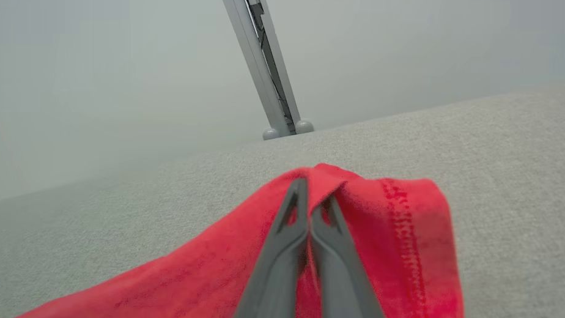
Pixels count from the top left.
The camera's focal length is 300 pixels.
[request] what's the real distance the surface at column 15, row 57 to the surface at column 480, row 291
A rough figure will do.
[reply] 875 millimetres
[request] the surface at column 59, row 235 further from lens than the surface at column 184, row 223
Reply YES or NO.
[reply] YES
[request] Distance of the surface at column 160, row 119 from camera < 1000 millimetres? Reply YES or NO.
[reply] YES
